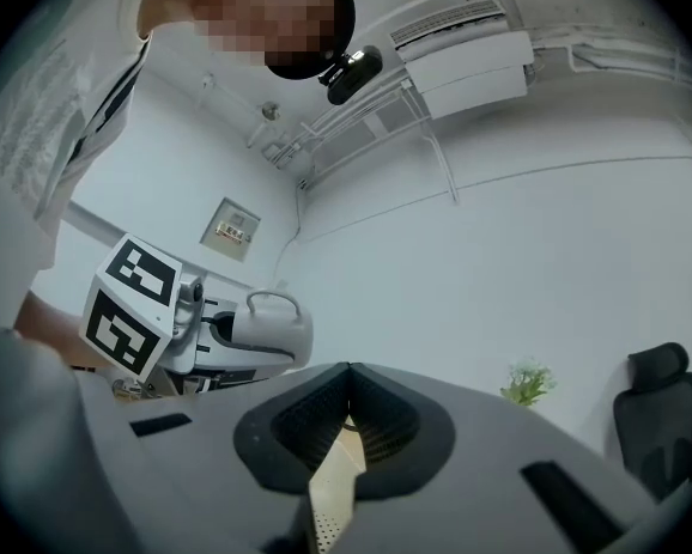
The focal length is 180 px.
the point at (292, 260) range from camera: 1.96 m
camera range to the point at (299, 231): 2.09 m
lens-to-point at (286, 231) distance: 2.05 m
